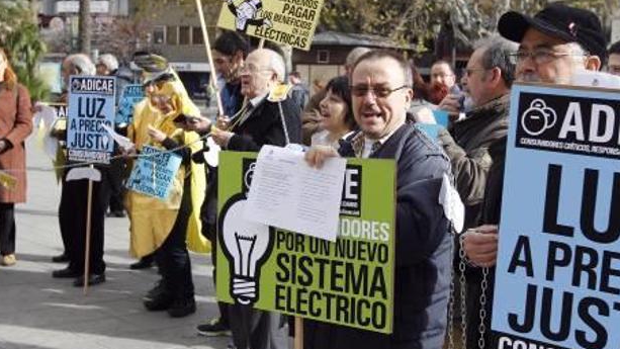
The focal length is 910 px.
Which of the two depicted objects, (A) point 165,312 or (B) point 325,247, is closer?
(B) point 325,247

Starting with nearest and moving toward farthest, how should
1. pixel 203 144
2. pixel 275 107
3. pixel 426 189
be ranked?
1. pixel 426 189
2. pixel 275 107
3. pixel 203 144

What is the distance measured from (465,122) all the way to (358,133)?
2.28 feet

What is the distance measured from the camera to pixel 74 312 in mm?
7020

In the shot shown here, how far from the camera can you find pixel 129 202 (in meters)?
7.23

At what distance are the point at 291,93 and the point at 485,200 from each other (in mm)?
2917

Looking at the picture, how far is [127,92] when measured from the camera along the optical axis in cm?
786

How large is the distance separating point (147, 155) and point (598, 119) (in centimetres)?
496

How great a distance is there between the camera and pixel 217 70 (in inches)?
253

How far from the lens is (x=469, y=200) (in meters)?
3.80

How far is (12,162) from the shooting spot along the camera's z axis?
327 inches

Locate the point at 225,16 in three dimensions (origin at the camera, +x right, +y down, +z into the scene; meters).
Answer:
(-0.61, -1.14, 6.55)

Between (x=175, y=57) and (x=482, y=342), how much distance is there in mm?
64451

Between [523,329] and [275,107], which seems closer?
[523,329]

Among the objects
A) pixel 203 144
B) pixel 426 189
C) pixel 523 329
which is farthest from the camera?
pixel 203 144

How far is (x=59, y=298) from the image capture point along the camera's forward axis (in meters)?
7.40

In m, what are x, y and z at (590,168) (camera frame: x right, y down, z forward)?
(0.74, -0.02, 2.40)

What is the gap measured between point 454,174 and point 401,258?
2.73ft

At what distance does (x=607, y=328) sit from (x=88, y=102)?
19.4 ft

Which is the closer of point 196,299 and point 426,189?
point 426,189

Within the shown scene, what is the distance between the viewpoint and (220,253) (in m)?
3.41

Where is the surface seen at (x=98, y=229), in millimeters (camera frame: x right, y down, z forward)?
(-1857, 480, 7908)

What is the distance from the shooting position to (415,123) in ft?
11.9
